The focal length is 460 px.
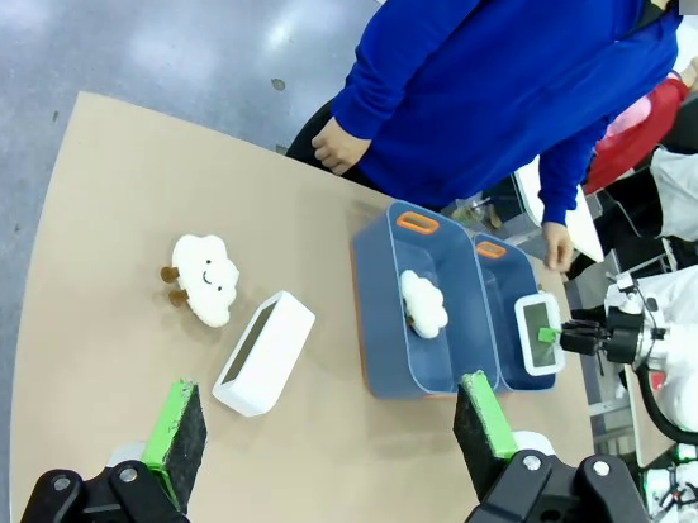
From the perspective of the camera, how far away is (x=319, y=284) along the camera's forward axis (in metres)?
0.64

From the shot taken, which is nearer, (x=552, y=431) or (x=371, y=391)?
(x=371, y=391)

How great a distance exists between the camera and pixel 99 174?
19.02 inches

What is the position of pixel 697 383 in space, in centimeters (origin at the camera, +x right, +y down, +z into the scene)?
(54.5, 18.6, 55.2)

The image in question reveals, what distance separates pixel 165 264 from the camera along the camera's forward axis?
0.50 metres

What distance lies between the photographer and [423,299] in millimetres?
684

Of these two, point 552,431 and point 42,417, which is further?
point 552,431

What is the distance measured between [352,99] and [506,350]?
0.55 meters

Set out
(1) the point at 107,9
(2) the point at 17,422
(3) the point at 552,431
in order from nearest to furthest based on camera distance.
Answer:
(2) the point at 17,422, (3) the point at 552,431, (1) the point at 107,9

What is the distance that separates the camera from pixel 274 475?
18.95 inches

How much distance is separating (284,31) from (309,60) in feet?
0.74

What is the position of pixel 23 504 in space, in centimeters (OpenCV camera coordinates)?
(-29.9, 22.5, 30.4)

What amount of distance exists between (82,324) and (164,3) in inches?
79.19

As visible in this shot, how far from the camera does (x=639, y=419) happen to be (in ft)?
5.12

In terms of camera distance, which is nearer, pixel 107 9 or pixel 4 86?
pixel 4 86

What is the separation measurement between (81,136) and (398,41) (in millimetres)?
438

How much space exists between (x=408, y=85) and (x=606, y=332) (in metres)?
0.51

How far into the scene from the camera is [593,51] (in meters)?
0.55

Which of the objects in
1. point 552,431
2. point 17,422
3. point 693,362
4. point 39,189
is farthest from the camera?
point 39,189

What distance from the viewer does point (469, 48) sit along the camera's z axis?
0.61 metres

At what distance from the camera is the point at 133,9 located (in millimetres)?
1692

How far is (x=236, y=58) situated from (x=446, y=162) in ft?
5.13

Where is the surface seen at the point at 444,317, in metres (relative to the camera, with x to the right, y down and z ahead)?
(0.148, 0.086, 0.701)
